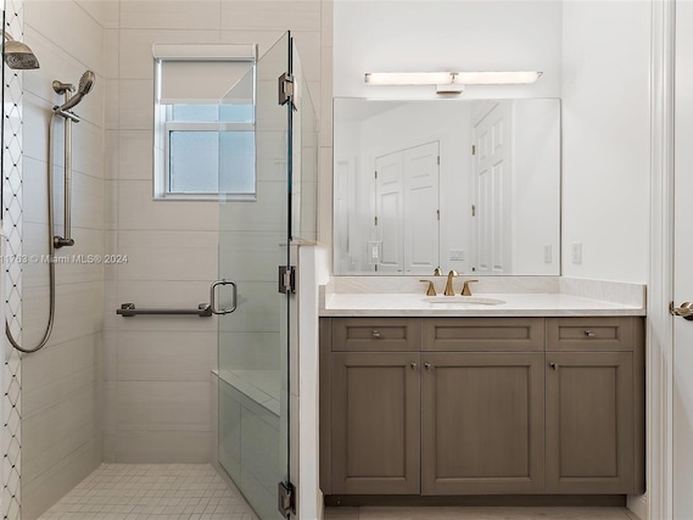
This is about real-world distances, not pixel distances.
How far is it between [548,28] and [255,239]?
6.60 ft

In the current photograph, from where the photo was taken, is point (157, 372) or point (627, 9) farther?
point (157, 372)

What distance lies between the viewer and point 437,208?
2.71m

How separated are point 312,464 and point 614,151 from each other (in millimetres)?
1816

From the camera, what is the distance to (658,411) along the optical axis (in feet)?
6.31

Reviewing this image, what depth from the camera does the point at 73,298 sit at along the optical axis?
2405mm

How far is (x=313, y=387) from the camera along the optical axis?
1.85m

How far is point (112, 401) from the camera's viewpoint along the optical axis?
8.80 ft

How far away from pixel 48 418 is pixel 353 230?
1.64 metres

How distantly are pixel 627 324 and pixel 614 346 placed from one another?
0.34 ft

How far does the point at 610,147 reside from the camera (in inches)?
87.1

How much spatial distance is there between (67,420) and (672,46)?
2979 millimetres

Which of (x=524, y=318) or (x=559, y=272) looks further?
(x=559, y=272)

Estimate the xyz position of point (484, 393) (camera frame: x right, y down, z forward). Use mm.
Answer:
(565, 550, 2054)

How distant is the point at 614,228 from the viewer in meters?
2.18

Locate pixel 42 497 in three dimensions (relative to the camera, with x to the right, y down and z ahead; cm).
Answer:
(-128, 100, 216)

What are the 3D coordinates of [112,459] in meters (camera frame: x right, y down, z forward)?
(-1.22, 1.04, 2.67)

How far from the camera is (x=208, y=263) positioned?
2676mm

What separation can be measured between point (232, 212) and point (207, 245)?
663 millimetres

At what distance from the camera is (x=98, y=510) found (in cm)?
221

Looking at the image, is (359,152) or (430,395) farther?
(359,152)
